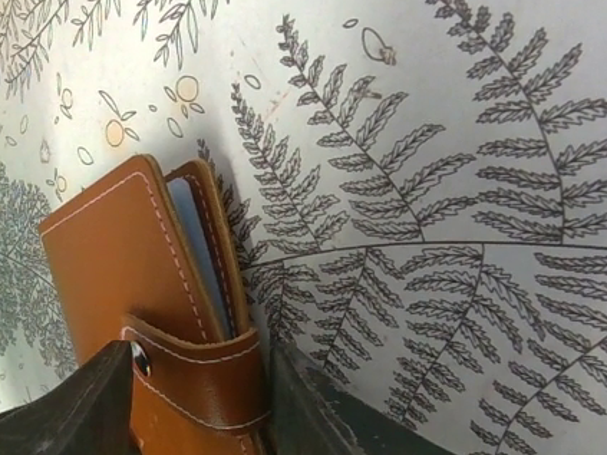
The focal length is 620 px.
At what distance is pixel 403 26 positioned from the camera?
12.3 centimetres

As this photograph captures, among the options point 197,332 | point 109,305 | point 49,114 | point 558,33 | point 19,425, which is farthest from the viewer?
point 49,114

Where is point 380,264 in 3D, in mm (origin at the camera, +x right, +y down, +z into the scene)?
(15, 8, 132)

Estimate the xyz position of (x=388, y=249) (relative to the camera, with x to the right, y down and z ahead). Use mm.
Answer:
(17, 5, 131)

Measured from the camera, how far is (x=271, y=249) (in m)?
0.15

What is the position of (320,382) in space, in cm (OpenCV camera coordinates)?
(0.3, 2.8, 11.3)

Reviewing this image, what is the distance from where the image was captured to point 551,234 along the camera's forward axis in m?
0.11

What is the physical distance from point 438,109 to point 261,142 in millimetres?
43

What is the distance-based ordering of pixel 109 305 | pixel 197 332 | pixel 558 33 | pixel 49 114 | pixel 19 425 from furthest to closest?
1. pixel 49 114
2. pixel 109 305
3. pixel 197 332
4. pixel 558 33
5. pixel 19 425

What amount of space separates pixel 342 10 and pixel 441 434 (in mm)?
88

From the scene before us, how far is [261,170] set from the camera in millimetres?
148

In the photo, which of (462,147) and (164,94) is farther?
(164,94)

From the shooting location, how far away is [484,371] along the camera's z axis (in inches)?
4.80

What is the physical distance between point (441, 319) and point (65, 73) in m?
0.14

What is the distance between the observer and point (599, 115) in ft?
0.35

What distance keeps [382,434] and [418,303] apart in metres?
0.04

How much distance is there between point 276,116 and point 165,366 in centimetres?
6.4

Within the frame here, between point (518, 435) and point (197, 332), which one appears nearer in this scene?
point (518, 435)

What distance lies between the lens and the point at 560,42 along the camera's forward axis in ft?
0.35

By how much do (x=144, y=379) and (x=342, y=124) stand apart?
8.0cm

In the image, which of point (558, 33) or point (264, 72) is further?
point (264, 72)

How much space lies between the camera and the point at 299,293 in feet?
0.48

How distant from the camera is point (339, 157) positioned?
0.443 ft
